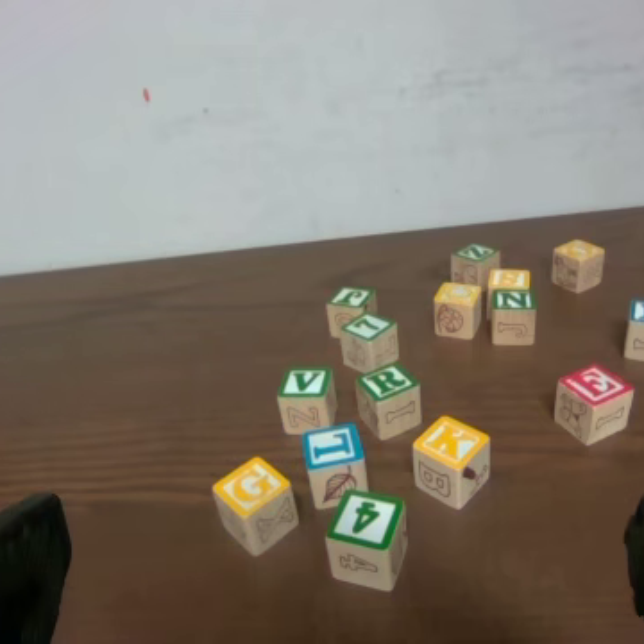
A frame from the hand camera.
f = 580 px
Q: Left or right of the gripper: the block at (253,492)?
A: Going by the photo, left.
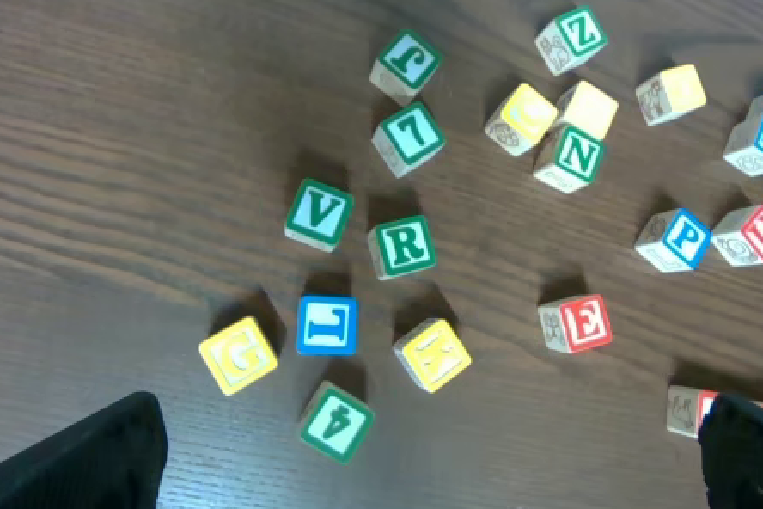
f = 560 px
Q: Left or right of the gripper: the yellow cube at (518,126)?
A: Going by the photo, right.
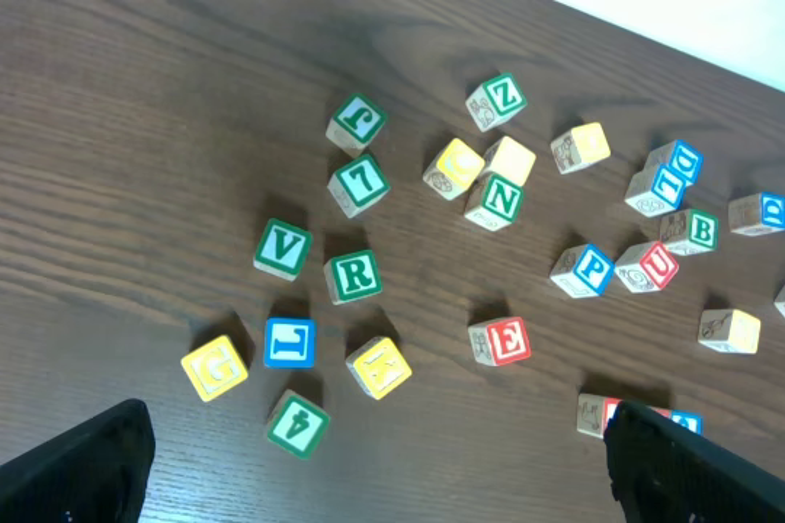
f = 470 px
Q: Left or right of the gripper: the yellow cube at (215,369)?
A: Going by the photo, left.
